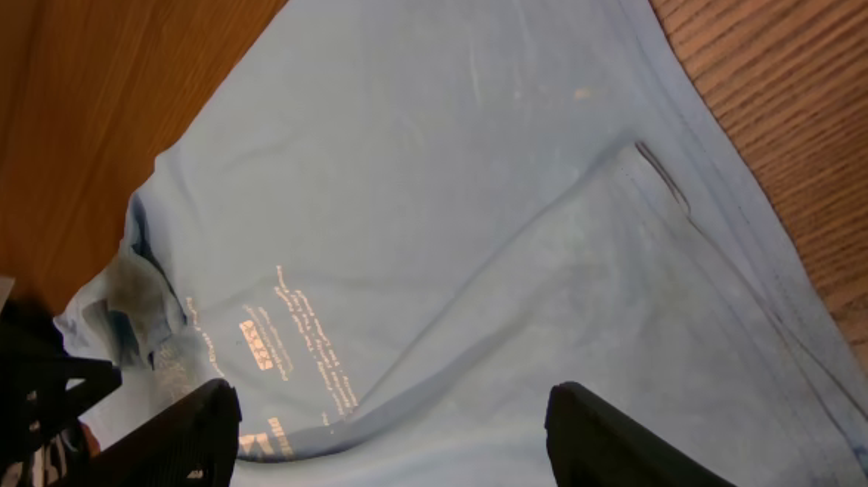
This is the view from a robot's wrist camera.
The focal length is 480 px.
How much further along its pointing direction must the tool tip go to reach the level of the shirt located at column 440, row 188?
6.8 inches.

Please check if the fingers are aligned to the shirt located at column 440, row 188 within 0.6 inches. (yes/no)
No.

